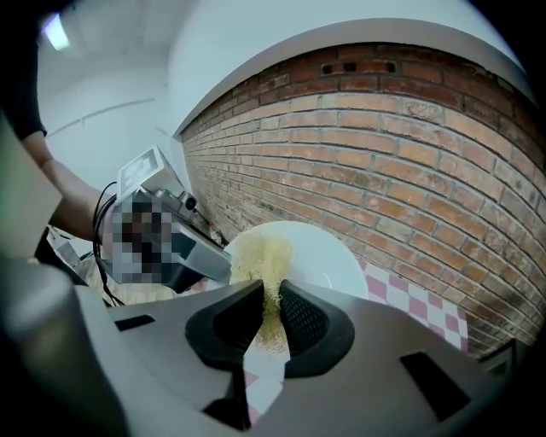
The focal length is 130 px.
[request] What's the depth of the scrubber seen at (260, 257) in this frame, in m? Digits only.
[reply] 0.107
[request] Pick the farther one: pixel (206, 299) or pixel (283, 283).
[reply] pixel (283, 283)
[request] Which is nearer to the camera, would you say: pixel (391, 213) or pixel (276, 306)?
[reply] pixel (276, 306)
[request] How far from the scrubber seen at (260, 257) is pixel (232, 150), in m? Digits only.
[reply] 0.845
[request] Find the real distance, not the image one, between pixel (212, 263) and pixel (283, 283). Give it in m. Digits only.
[reply] 0.062
[request] How far away does pixel (212, 263) sit from the point where this was shot, in m? Digits only.
[reply] 0.103
